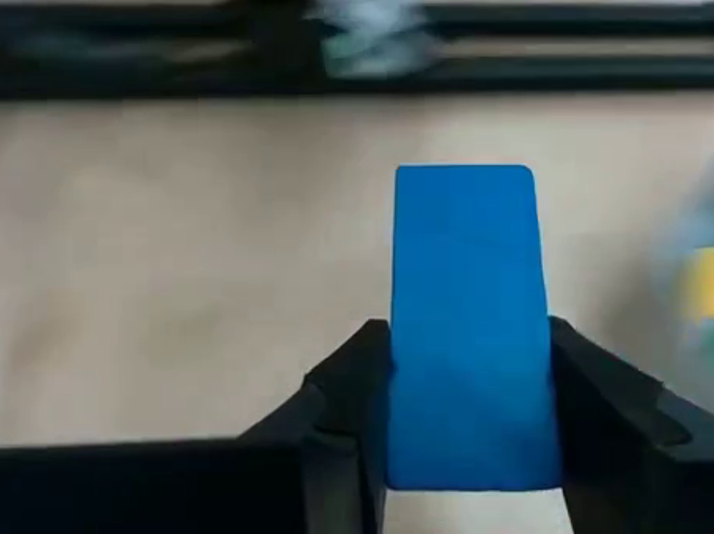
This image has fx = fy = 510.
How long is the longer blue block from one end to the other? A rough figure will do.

Probably 6 centimeters.

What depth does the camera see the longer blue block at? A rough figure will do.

It's 9 centimeters away.

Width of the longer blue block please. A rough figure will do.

Somewhere near 3 centimeters.

